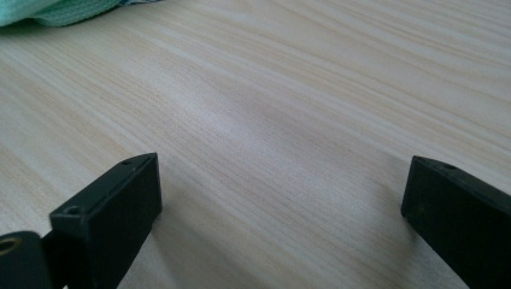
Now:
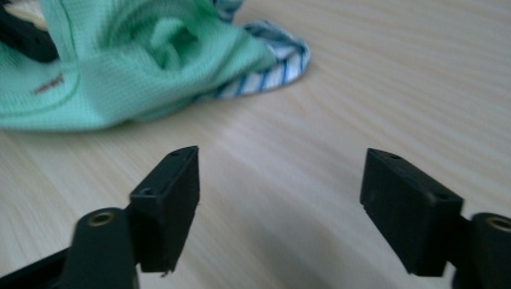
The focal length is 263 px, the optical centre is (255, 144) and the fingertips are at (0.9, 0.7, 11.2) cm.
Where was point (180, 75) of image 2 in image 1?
out of view
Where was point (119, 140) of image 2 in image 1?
[30, 45]
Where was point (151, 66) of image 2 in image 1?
out of view
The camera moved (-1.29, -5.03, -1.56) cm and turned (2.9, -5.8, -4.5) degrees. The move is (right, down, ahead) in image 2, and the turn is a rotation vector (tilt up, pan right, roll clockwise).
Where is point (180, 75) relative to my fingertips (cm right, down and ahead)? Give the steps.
Same point in image 1: out of view, so can't triangulate
Depth by eye ≈ 15.6 cm
Right of the camera = (x - centre x) × depth / focal length = (180 - 255) × 15.6 / 263 = -4.4 cm
Down from the camera = (y - centre y) × depth / focal length = (75 - 144) × 15.6 / 263 = -4.1 cm
Offset = (right, down, depth) - fingertips = (-4.4, -4.1, 15.6) - (0.9, 0.7, 11.2) = (-5.3, -4.8, 4.4) cm
Is that point where the fingertips would close? no
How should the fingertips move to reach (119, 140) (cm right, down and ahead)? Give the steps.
Same point in image 1: (30, 45)
Lens distortion: small
Corrected for the turn = (30, 45) rotated by (-2.9, 5.8, 4.5) degrees = (83, 52)
Disparity in y = 52 - 140 = -88 px
Pixels from centre = 52 - 144 = -92 px
Depth = (focal length × move down - pixels from centre × move ahead) / disparity = (263 × (-5.03) - (-92) × (-1.56)) / (-88) = (-1322.89 - 143.52) / (-88) = -1466.41 / (-88) = 16.7 cm
Right of the camera = (x - centre x) × depth / focal length = (119 - 255) × 16.7 / 263 = -8.6 cm
Down from the camera = (y - centre y) × depth / focal length = (140 - 144) × 16.7 / 263 = -0.3 cm
Offset = (right, down, depth) - fingertips = (-8.6, -0.3, 16.7) - (0.9, 0.7, 11.2) = (-9.5, -1.0, 5.5) cm
Is that point where the fingertips would close? no
